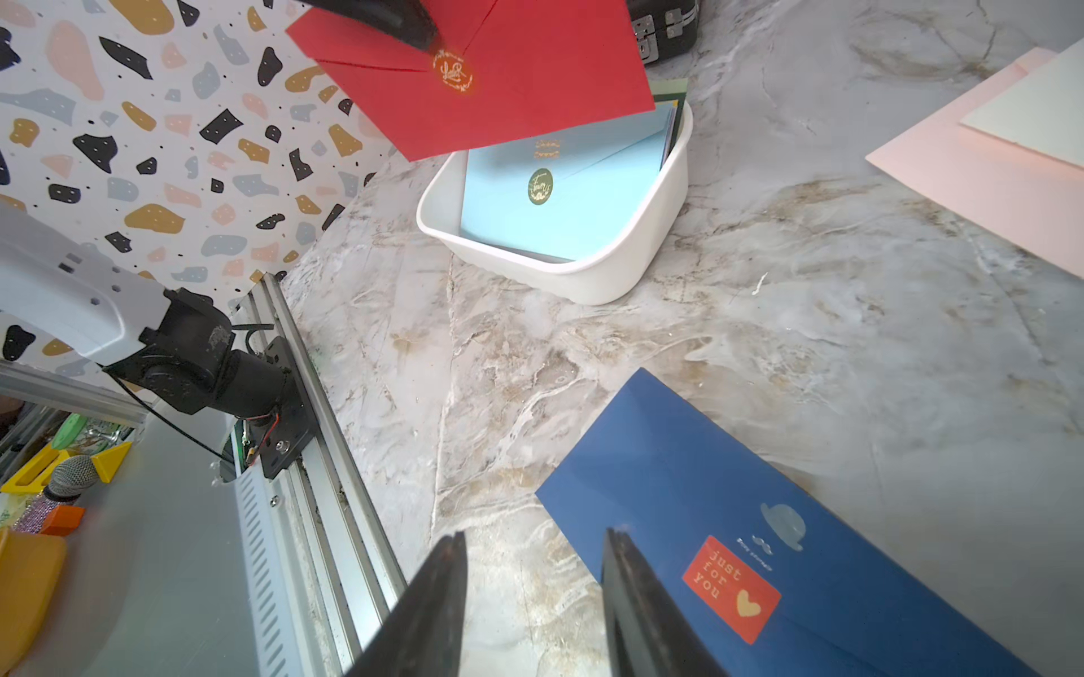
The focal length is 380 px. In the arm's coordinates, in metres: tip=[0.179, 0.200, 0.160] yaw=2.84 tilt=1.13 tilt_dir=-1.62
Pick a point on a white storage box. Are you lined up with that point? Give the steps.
White storage box: at (593, 280)
Spot straight below the gripper: (659, 587)
Gap right in the picture ≈ -0.006 m
Gap up in the picture ≈ 0.167 m
Picture right, in the arm's axes = (cos(yaw), sin(yaw)) = (cos(2.84), sin(2.84)) = (-0.955, 0.297)
Picture up, in the arm's axes = (-sin(yaw), cos(yaw)) = (-0.297, -0.955)
Move = gap right × picture right + gap up × picture up = -0.006 × (-0.955, 0.297) + 0.167 × (-0.297, -0.955) = (-0.044, -0.161) m
Target = tip + move = (0.179, 0.200) + (-0.044, -0.161) = (0.135, 0.039) m
Length of the move = √((-0.044)² + (-0.161)²) = 0.167 m
Lined up (within 0.02 m)? 0.167 ≥ 0.02, so no
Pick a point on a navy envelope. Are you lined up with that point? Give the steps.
Navy envelope: at (656, 475)
Spot straight below the gripper: (659, 587)
Gap right in the picture ≈ 0.009 m
Gap up in the picture ≈ 0.053 m
Picture right, in the arm's axes = (cos(yaw), sin(yaw)) = (cos(2.84), sin(2.84)) = (-0.955, 0.297)
Picture up, in the arm's axes = (-sin(yaw), cos(yaw)) = (-0.297, -0.955)
Move = gap right × picture right + gap up × picture up = 0.009 × (-0.955, 0.297) + 0.053 × (-0.297, -0.955) = (-0.024, -0.048) m
Target = tip + move = (0.179, 0.200) + (-0.024, -0.048) = (0.155, 0.152) m
Length of the move = √((-0.024)² + (-0.048)²) = 0.054 m
Lined up (within 0.02 m)? 0.054 ≥ 0.02, so no
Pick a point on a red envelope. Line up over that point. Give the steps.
Red envelope: at (532, 66)
Spot straight below the gripper: (659, 587)
Gap right in the picture ≈ 0.003 m
Gap up in the picture ≈ 0.220 m
Picture right, in the arm's axes = (cos(yaw), sin(yaw)) = (cos(2.84), sin(2.84)) = (-0.955, 0.297)
Picture up, in the arm's axes = (-sin(yaw), cos(yaw)) = (-0.297, -0.955)
Move = gap right × picture right + gap up × picture up = 0.003 × (-0.955, 0.297) + 0.220 × (-0.297, -0.955) = (-0.068, -0.209) m
Target = tip + move = (0.179, 0.200) + (-0.068, -0.209) = (0.111, -0.009) m
Length of the move = √((-0.068)² + (-0.209)²) = 0.220 m
Already lined up (within 0.02 m)? 0.220 ≥ 0.02, so no
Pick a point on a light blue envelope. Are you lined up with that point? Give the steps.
Light blue envelope: at (555, 191)
Spot straight below the gripper: (659, 587)
Gap right in the picture ≈ -0.030 m
Gap up in the picture ≈ 0.267 m
Picture right, in the arm's axes = (cos(yaw), sin(yaw)) = (cos(2.84), sin(2.84)) = (-0.955, 0.297)
Picture up, in the arm's axes = (-sin(yaw), cos(yaw)) = (-0.297, -0.955)
Move = gap right × picture right + gap up × picture up = -0.030 × (-0.955, 0.297) + 0.267 × (-0.297, -0.955) = (-0.051, -0.264) m
Target = tip + move = (0.179, 0.200) + (-0.051, -0.264) = (0.128, -0.064) m
Length of the move = √((-0.051)² + (-0.264)²) = 0.269 m
Lined up (within 0.02 m)? 0.269 ≥ 0.02, so no
